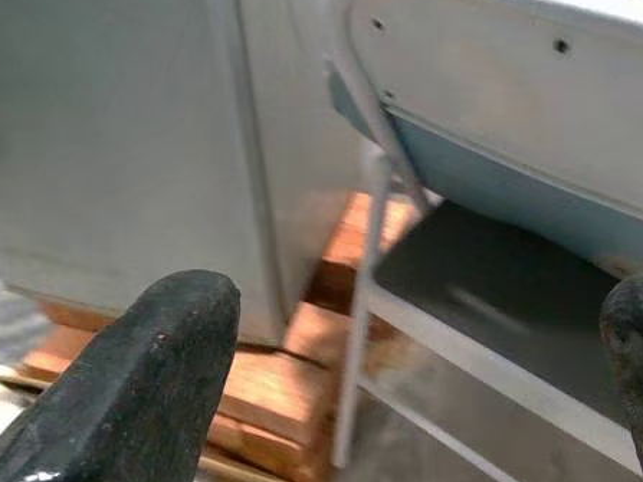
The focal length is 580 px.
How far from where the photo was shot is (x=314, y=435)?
0.76m

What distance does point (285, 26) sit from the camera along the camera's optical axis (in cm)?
61.8

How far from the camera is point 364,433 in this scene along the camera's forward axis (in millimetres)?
878

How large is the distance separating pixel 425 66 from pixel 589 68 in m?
0.13

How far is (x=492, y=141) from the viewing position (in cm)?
44.3

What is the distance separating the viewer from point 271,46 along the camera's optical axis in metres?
0.59

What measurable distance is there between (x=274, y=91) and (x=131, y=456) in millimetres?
581

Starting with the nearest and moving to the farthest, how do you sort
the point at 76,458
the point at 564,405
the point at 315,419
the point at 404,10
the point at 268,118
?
1. the point at 76,458
2. the point at 404,10
3. the point at 564,405
4. the point at 268,118
5. the point at 315,419

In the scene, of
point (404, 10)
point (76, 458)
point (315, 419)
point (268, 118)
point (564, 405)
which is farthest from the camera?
point (315, 419)

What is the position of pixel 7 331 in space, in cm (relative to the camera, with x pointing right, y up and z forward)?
(-58.0, -17.0, 112.2)

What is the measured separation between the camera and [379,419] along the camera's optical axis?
892mm

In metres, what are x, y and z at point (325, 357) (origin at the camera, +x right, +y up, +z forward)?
(0.006, -0.156, 0.777)

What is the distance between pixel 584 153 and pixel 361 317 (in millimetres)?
378

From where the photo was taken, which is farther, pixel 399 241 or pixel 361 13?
pixel 399 241

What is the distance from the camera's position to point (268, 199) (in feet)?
2.14

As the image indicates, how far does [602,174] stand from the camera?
0.39 metres

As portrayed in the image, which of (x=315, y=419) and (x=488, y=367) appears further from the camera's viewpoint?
(x=315, y=419)

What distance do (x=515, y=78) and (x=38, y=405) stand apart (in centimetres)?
35.2

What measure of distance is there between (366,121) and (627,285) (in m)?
0.48

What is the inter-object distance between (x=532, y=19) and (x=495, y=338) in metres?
0.30

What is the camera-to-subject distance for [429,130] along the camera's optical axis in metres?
0.49

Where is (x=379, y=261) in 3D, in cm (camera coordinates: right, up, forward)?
(6.2, -2.2, 62.4)

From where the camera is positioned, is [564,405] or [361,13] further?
[564,405]
